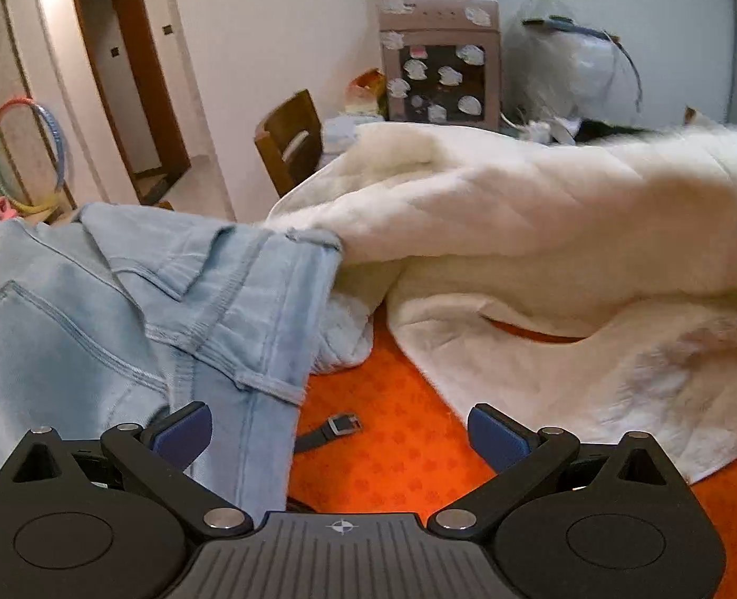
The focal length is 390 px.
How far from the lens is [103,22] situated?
225.2cm

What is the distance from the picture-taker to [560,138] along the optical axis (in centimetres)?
74.8

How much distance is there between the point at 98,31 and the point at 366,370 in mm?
3938

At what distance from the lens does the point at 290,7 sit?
2.821ft

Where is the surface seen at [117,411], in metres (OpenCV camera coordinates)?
(-0.160, 0.071, 0.210)

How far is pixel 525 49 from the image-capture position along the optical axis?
776 mm

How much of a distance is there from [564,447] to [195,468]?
21.2 cm

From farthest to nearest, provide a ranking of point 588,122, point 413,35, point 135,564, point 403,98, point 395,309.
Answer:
point 403,98 > point 413,35 > point 588,122 > point 395,309 > point 135,564

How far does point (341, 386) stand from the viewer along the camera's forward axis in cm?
38.2

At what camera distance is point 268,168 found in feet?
2.248

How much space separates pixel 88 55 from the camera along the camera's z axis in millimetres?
1829

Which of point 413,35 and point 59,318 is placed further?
point 413,35

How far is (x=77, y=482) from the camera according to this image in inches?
2.22

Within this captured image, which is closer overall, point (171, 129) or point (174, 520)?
point (174, 520)

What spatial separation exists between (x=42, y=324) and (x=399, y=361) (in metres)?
0.325

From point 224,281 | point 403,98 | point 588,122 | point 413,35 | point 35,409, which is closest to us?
point 35,409

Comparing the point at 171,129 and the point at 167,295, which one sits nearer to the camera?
the point at 167,295

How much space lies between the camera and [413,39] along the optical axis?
2.418 ft

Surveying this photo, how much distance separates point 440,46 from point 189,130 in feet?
10.288

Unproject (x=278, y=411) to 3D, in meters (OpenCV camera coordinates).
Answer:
(-0.066, 0.083, 0.278)

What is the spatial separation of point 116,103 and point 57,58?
1.356 m

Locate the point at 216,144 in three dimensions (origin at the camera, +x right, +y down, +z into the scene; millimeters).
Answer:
(-482, -506, 1141)

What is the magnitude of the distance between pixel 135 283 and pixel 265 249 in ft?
0.494
